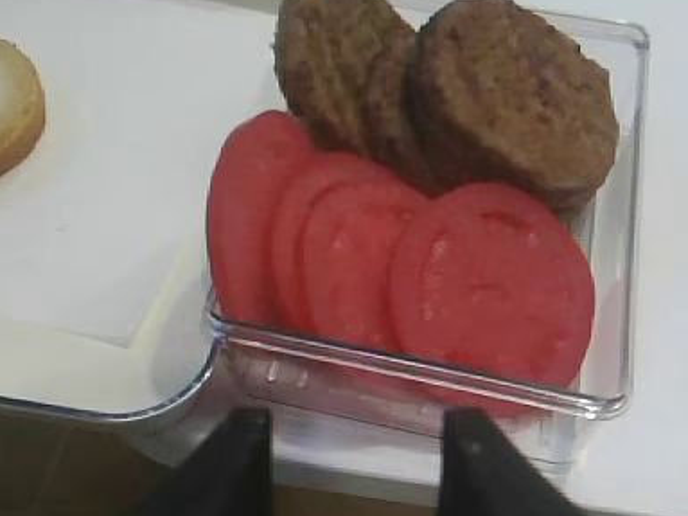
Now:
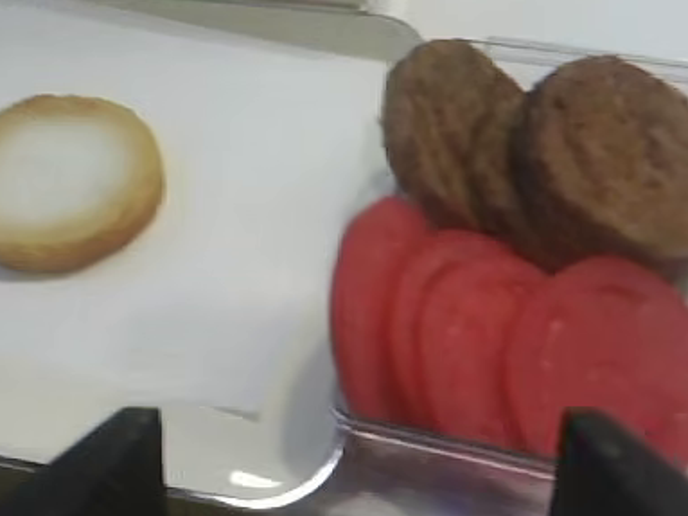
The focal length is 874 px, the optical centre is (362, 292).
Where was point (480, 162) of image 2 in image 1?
[374, 93]
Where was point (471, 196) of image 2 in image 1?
[363, 126]
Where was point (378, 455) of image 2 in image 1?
[256, 378]
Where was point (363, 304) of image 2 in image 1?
[243, 211]
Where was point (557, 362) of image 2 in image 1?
[442, 281]
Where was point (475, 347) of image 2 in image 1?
[359, 264]
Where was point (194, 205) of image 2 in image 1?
[77, 141]
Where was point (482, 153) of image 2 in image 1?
[376, 85]
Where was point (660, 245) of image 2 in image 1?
[546, 174]
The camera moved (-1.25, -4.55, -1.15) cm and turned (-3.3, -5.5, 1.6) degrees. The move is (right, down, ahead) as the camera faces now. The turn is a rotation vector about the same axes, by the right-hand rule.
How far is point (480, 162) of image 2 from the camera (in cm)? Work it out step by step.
Same point in image 1: (374, 93)
Lens distortion: small
Corrected for the turn = (374, 93) rotated by (3.3, 5.5, -1.6) degrees = (453, 37)
Disparity in y = 37 - 162 = -125 px
Pixels from centre = 37 - 292 = -255 px
Depth = (focal length * move down - pixels from centre * move ahead) / disparity = (874 * (-4.55) - (-255) * (-1.15)) / (-125) = (-3976.7 - 293.25) / (-125) = -4269.95 / (-125) = 34.2 cm
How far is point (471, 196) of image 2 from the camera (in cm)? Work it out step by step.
Same point in image 1: (363, 126)
Lens distortion: small
Corrected for the turn = (363, 126) rotated by (3.3, 5.5, -1.6) degrees = (442, 71)
Disparity in y = 71 - 196 = -125 px
Pixels from centre = 71 - 292 = -221 px
Depth = (focal length * move down - pixels from centre * move ahead) / disparity = (874 * (-4.55) - (-221) * (-1.15)) / (-125) = (-3976.7 - 254.15) / (-125) = -4230.85 / (-125) = 33.8 cm
